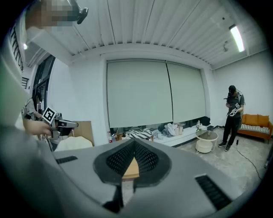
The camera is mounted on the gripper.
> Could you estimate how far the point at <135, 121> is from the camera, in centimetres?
Estimated at 161.0 centimetres.
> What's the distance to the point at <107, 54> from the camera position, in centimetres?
133.9 centimetres, roughly.
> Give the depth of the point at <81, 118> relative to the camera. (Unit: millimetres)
It's about 1325 millimetres away.
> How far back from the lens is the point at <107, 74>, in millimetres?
Depth: 1557 millimetres.
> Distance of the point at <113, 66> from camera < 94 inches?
Yes.
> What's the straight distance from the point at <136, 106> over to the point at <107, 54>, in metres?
Best guess: 1.601 metres.
